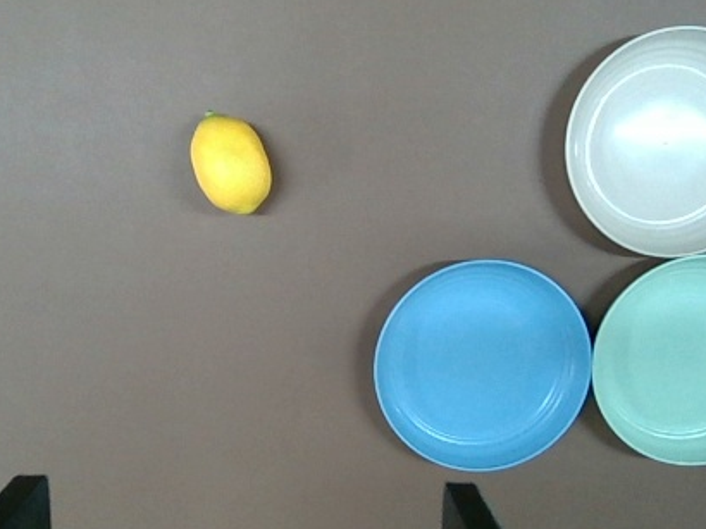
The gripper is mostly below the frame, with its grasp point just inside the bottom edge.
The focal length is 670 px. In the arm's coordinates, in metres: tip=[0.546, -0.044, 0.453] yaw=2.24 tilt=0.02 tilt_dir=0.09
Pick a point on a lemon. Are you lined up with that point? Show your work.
Lemon: pixel (233, 169)
Going straight down, the gripper lands at: (284, 278)
Offset right in the image ≈ -0.038 m
Offset up in the image ≈ 0.098 m
Image right, in the arm's axes = (cos(yaw), sin(yaw)) = (cos(2.24), sin(2.24)) = (-0.620, 0.784)
Image up, in the arm's axes = (-sin(yaw), cos(yaw)) = (-0.784, -0.620)
Move = offset right · image right + offset up · image up = -0.038 · (-0.620, 0.784) + 0.098 · (-0.784, -0.620) = (-0.053, -0.091) m
New position = tip + move = (0.546, -0.044) + (-0.053, -0.091) = (0.493, -0.135) m
Distance to move = √((-0.053)² + (-0.091)²) = 0.105 m
Lined up (within 0.02 m)? 0.105 ≥ 0.02, so no
